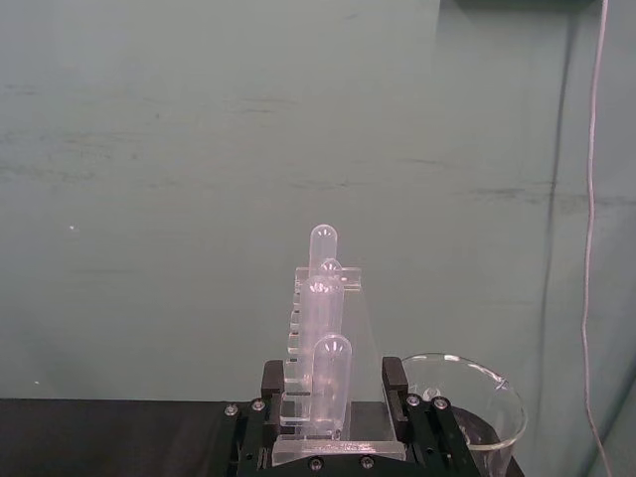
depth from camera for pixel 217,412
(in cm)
39.8
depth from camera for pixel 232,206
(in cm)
70.3
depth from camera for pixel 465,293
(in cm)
78.1
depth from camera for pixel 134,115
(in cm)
64.3
